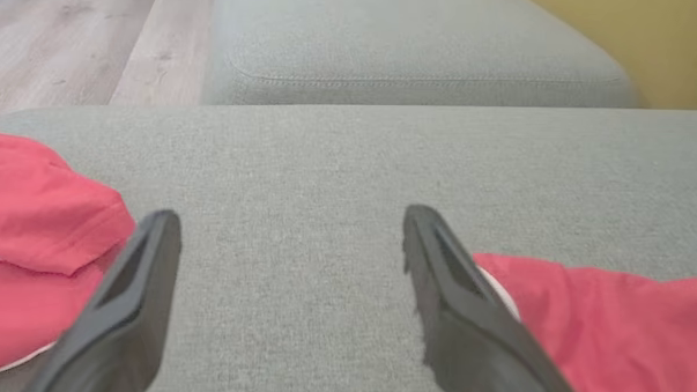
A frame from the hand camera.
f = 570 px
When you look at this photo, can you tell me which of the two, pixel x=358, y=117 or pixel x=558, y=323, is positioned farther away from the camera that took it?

Pixel x=358, y=117

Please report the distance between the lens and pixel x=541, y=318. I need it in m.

0.25 m

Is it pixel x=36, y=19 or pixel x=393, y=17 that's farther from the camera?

Pixel x=36, y=19

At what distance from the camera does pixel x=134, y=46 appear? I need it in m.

1.61 m

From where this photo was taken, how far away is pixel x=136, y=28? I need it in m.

1.75 m

